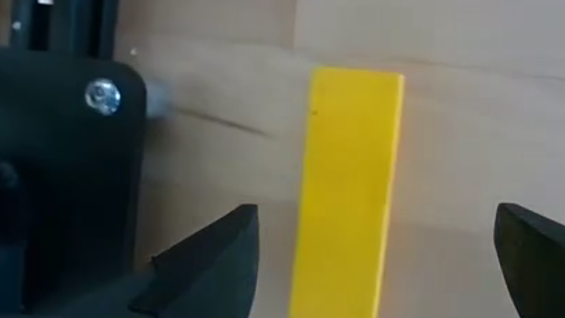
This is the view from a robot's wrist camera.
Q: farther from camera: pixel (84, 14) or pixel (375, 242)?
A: pixel (84, 14)
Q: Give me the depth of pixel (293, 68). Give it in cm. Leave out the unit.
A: 14.5
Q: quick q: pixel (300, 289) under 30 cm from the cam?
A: Yep.
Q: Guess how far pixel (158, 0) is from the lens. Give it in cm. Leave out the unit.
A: 15.7
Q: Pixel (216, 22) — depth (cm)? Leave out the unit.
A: 15.1
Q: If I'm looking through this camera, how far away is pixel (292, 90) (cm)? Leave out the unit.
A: 14.6
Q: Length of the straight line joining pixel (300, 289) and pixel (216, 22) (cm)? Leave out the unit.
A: 9.1
